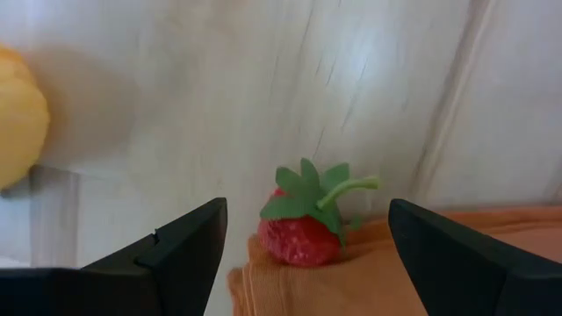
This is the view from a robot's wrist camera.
**Question:** What is the distance that the fingertips are from the strawberry at 302,230?
**Answer:** 14 millimeters

**Question:** Please find the distance between the yellow fruit at 18,114 and the gripper's fingertips.
[A] 104 millimeters [B] 161 millimeters
**Answer:** A

